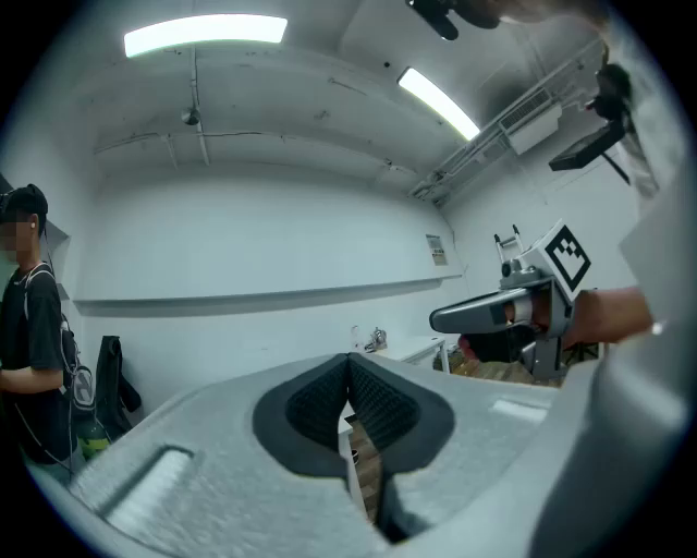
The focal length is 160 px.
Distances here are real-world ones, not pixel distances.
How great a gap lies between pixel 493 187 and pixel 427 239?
1595 mm

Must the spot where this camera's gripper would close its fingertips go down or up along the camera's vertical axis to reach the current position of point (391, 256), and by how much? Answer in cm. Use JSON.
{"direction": "up", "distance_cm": 29.2}

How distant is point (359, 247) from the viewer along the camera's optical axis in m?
1.899

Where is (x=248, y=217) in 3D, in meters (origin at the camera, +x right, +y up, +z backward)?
(-1.017, 0.576, -1.435)

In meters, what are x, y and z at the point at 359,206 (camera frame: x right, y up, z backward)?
(0.121, 0.924, -2.111)

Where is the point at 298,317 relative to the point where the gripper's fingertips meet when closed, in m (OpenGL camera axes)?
(-0.511, -0.359, -1.411)

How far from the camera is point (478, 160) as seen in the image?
2.062 m

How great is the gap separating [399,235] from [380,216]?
38.5cm

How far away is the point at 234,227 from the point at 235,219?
0.296ft

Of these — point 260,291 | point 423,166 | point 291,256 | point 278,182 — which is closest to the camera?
point 260,291

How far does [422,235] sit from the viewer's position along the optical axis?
99.57 inches

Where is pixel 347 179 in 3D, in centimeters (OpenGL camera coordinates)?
(-4.3, 139.8, -219.5)

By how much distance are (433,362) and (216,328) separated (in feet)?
8.778

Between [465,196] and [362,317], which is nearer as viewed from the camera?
[362,317]

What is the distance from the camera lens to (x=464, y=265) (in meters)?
2.813

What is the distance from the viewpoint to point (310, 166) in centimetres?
193.4

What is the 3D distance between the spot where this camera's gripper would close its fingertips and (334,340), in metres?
1.620

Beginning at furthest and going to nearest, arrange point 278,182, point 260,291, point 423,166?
1. point 423,166
2. point 278,182
3. point 260,291

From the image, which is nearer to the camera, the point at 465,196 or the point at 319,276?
the point at 319,276

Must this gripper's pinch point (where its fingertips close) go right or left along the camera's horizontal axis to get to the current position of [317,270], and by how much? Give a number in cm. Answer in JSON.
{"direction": "left", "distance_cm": 33.6}

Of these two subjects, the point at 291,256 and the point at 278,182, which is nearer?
the point at 291,256

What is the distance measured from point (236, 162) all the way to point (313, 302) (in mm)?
1924

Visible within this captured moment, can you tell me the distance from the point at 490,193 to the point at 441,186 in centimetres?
91.4

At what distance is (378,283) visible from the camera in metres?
1.858

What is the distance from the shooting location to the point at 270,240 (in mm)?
1472

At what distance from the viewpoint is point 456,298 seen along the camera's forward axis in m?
2.638

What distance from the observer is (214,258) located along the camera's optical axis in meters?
1.197
